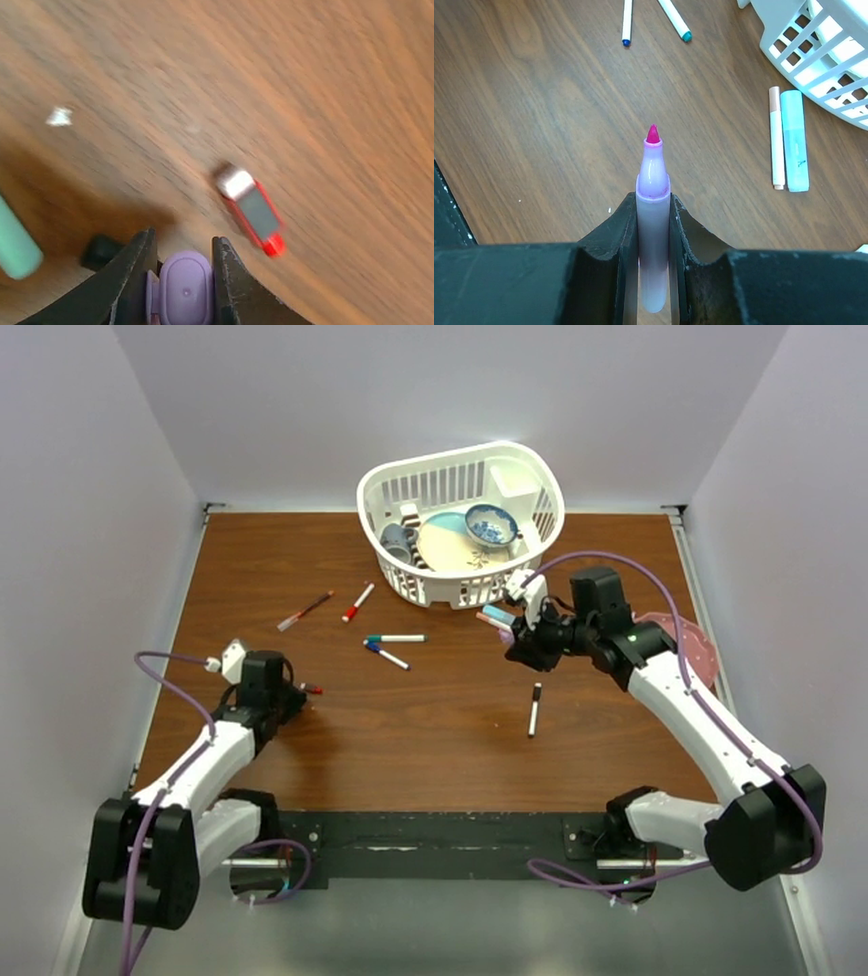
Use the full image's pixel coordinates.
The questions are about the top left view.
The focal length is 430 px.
dist the red cap at pixel (274, 245) to the worktop at pixel (178, 39) (meters):
0.087
camera-to-worktop at pixel (178, 39) distance (meters):
0.151
the red cap at pixel (274, 245) depth value (meters):
0.173
closer to camera (point (415, 312) vs point (24, 196)):
point (24, 196)
